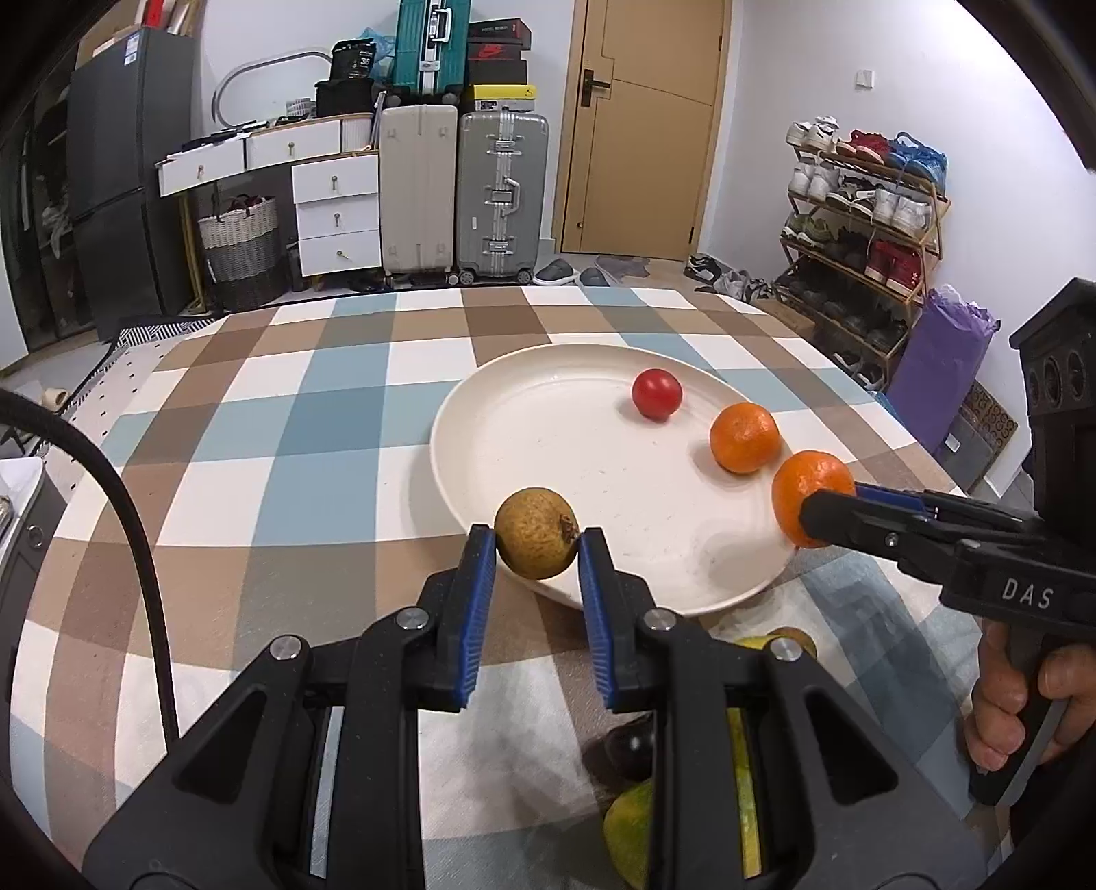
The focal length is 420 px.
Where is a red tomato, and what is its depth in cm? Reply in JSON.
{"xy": [656, 392], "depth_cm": 28.4}
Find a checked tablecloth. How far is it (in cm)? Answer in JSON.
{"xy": [275, 480], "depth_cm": 22.4}
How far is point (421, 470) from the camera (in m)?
0.247
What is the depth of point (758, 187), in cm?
189.4
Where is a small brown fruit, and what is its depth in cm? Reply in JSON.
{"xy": [536, 532], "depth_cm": 12.0}
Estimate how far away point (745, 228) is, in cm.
209.2
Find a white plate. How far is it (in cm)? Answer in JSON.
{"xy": [521, 439], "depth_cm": 26.8}
